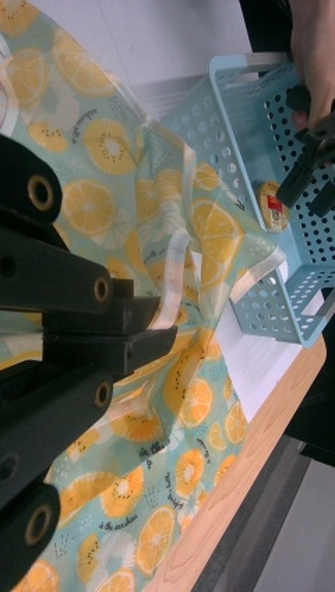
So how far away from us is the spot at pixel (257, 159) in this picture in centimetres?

43

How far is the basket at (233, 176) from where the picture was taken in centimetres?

28

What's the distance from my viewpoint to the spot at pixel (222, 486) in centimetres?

38

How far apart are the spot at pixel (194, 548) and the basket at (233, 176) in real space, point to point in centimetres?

41

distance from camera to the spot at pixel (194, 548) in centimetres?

34

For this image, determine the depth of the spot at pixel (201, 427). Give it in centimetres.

33

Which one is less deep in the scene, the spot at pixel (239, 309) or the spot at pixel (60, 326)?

spot at pixel (60, 326)

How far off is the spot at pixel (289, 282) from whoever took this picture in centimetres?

46

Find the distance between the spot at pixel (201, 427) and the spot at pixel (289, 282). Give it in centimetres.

26

